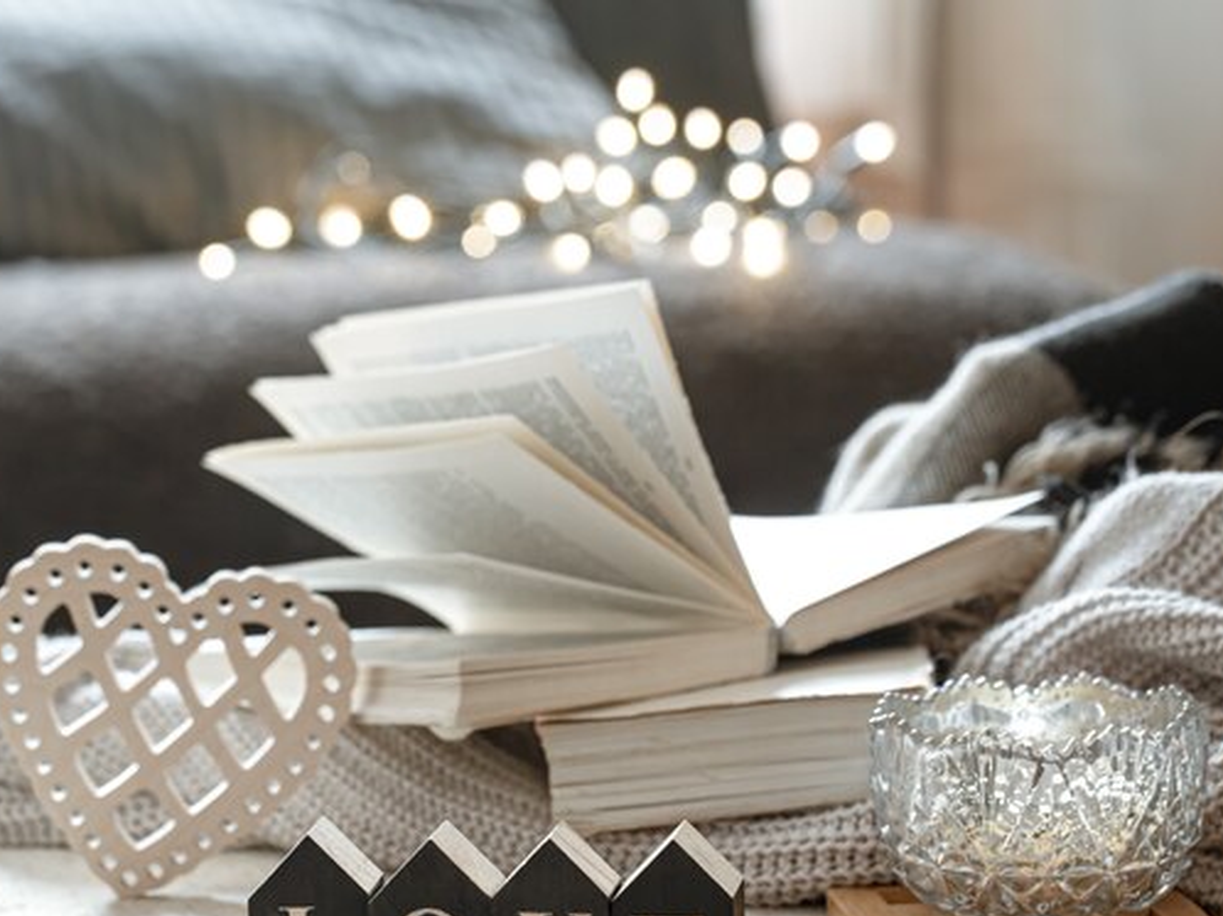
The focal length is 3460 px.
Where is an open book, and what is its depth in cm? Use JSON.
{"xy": [568, 512], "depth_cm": 100.4}
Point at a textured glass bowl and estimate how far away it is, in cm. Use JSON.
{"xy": [1040, 796], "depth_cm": 91.4}
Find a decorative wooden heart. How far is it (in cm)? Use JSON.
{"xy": [160, 703], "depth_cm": 107.6}
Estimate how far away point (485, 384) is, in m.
1.008
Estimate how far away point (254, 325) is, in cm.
151.4
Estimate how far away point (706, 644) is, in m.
1.007
